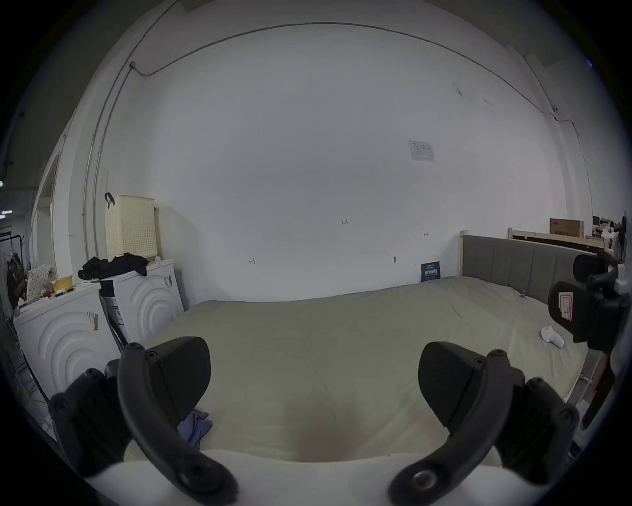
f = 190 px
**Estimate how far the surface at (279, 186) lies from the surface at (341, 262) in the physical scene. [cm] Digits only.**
64

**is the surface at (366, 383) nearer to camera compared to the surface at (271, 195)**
yep

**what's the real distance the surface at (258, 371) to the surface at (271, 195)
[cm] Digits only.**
101

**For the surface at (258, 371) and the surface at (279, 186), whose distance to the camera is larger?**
surface at (279, 186)

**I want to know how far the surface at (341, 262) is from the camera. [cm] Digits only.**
123

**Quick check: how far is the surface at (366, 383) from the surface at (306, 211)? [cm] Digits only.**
101

